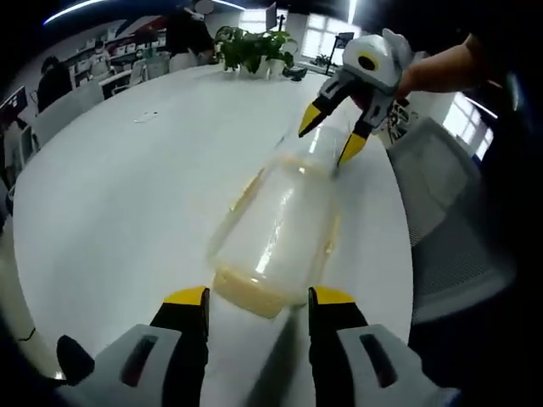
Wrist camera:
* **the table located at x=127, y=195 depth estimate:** 18.8 centimetres
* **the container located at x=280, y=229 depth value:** 19.2 centimetres
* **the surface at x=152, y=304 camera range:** 11.8 centimetres
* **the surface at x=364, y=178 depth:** 28.2 centimetres
